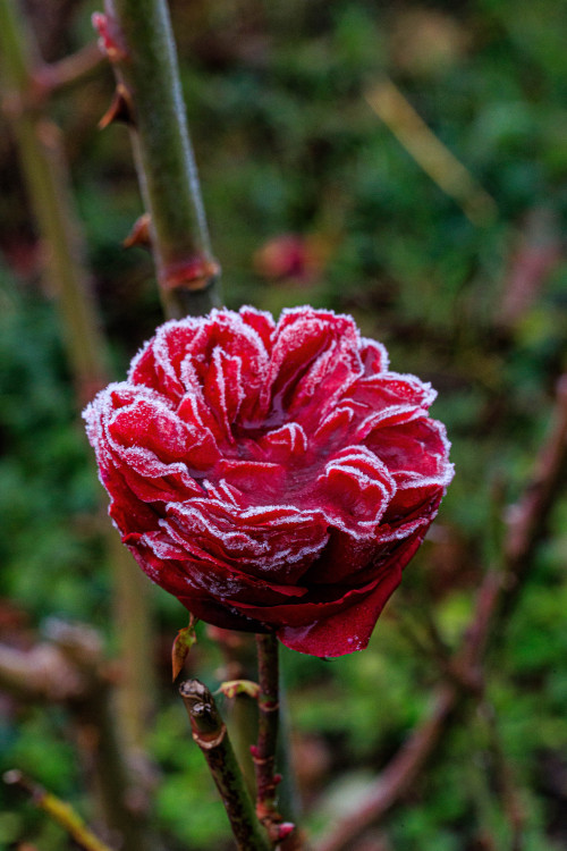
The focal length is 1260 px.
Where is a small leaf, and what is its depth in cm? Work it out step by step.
Position in the image: (183, 647)
Opposite edges: (172, 679), (192, 615)
Apparent size = sqrt((192 - 172)^2 + (679 - 615)^2) = 67 px
Physical size: about 1.2 cm
Distance = focal length * physical size / apparent size = 1260 * 1.2 / 67 = 22.6 cm
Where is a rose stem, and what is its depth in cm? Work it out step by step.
Position in the image: (268, 733)
Opposite edges: (268, 635), (272, 837)
Apparent size = sqrt((272 - 268)^2 + (837 - 635)^2) = 202 px
Physical size: about 4.1 cm
Distance = focal length * physical size / apparent size = 1260 * 4.1 / 202 = 25.6 cm
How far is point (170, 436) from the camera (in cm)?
24.0
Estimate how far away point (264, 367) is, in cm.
25.5
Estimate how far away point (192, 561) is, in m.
0.230
